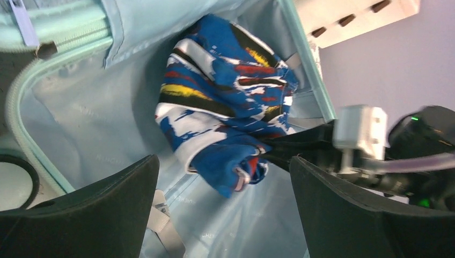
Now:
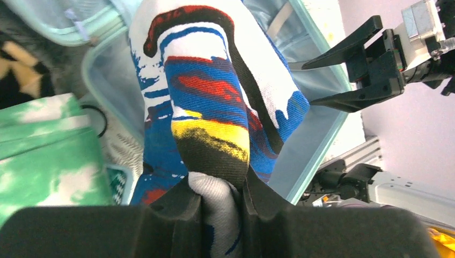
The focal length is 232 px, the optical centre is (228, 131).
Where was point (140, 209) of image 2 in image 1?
on the gripper
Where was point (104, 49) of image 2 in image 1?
[61, 68]
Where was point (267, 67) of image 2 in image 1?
out of view
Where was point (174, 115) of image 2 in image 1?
moved
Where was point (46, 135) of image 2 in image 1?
out of view
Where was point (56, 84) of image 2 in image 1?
out of view
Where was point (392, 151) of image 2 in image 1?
hidden
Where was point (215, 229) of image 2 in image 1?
moved
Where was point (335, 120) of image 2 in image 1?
hidden
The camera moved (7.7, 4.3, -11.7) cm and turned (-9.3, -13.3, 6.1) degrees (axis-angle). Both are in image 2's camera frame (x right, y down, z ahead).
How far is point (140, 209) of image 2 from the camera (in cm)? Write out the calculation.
Match in image 1: it moves with the camera, so can't triangulate
Depth ≈ 3.3 cm
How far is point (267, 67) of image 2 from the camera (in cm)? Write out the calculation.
Match in image 1: out of view, so can't triangulate
Depth ≈ 12.4 cm
